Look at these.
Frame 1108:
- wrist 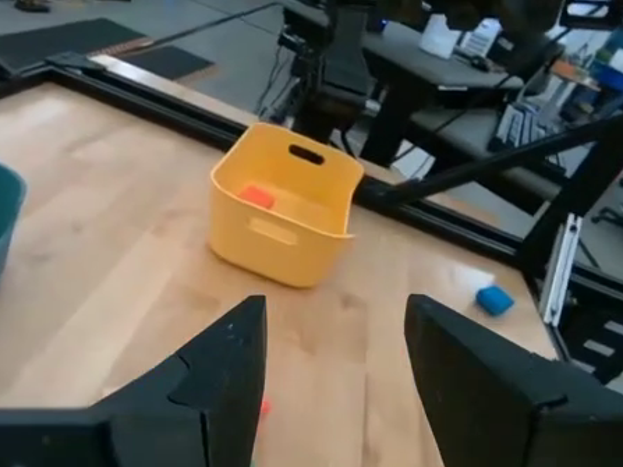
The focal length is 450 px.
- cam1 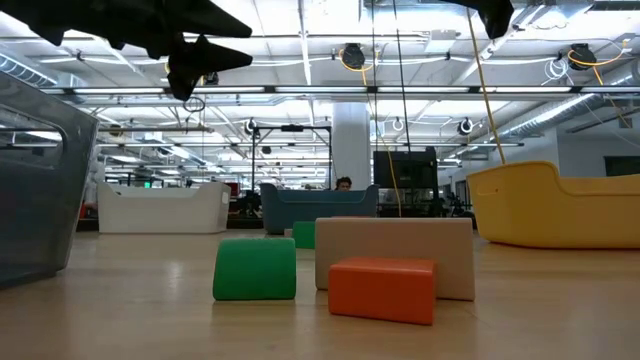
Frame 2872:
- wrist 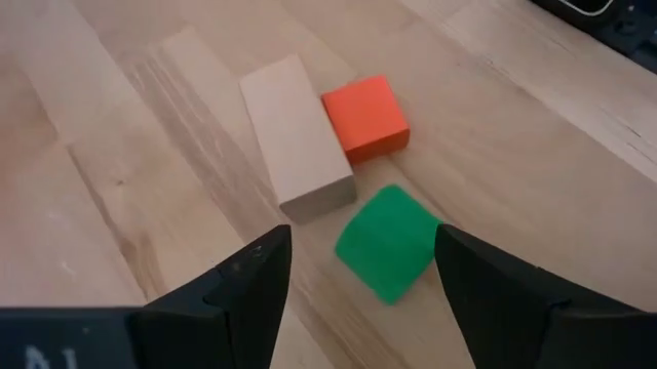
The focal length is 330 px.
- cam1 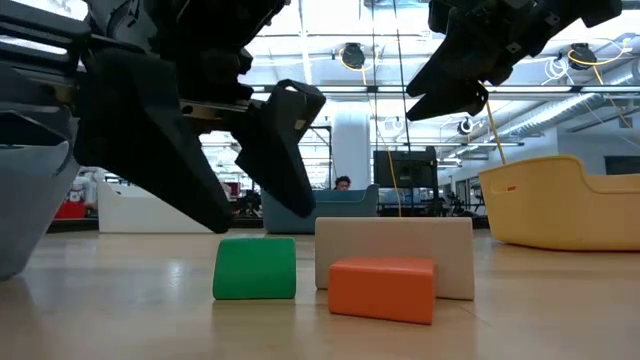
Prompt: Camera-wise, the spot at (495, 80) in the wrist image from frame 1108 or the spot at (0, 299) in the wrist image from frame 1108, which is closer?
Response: Closer: the spot at (0, 299) in the wrist image from frame 1108

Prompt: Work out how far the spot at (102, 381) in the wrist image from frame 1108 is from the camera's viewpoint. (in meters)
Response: About 0.286 m from the camera.

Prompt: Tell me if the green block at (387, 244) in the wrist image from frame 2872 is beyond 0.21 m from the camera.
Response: No

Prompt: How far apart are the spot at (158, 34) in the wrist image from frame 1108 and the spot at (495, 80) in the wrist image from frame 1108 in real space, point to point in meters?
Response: Estimated: 3.208 m.

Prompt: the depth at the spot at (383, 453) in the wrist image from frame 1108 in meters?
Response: 0.324 m or so.

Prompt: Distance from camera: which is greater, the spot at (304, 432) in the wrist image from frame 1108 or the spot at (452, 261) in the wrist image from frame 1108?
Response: The spot at (452, 261) in the wrist image from frame 1108 is the farther one.

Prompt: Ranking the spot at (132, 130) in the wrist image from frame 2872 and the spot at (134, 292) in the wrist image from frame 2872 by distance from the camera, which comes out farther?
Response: It's the spot at (132, 130) in the wrist image from frame 2872.

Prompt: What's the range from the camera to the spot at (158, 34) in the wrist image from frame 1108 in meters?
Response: The depth is 3.549 m.

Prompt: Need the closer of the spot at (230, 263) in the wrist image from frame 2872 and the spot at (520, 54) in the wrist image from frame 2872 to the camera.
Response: Closer: the spot at (230, 263) in the wrist image from frame 2872

